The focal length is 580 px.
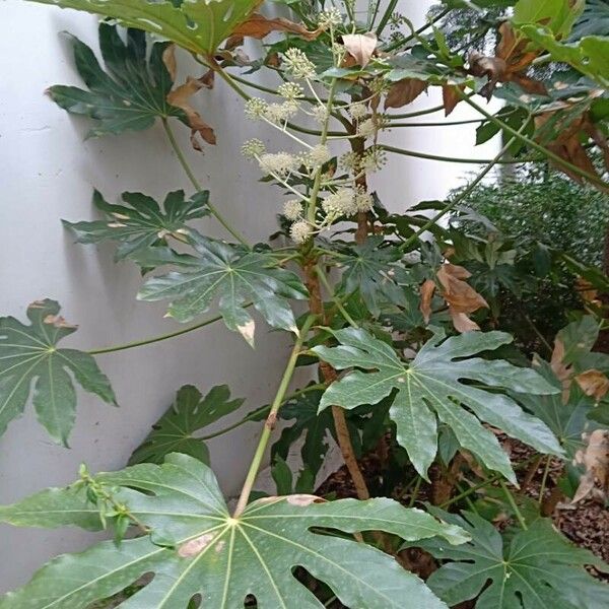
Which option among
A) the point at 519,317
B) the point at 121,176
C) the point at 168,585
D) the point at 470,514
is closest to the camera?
the point at 168,585

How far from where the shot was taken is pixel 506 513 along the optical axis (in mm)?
1128

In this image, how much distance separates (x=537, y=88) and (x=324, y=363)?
21.8 inches

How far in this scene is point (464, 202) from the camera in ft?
7.14

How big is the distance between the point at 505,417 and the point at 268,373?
91 centimetres

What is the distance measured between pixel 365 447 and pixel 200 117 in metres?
0.78

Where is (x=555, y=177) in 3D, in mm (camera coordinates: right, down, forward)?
(1007, -511, 2340)

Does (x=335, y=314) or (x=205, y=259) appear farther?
(x=335, y=314)

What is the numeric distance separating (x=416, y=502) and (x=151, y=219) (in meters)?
0.92

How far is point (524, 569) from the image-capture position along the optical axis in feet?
2.62

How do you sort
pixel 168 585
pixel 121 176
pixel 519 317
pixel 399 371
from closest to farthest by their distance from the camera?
pixel 168 585 → pixel 399 371 → pixel 121 176 → pixel 519 317

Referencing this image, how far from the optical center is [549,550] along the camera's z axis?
32.2 inches

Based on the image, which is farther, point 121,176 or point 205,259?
point 121,176

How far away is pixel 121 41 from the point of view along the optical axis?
3.38 feet

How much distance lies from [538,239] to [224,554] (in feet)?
4.39

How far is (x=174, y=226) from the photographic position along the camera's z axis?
1011 mm

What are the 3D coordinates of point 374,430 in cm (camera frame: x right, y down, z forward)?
(15, 27, 127)

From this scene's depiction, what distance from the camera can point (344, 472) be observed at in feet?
6.10

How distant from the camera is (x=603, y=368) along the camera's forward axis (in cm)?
102

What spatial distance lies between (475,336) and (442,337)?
6 centimetres

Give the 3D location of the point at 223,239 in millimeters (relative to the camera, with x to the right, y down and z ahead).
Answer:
(-183, -149, 1325)

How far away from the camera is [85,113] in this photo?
3.12 ft

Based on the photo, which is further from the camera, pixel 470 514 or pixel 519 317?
pixel 519 317
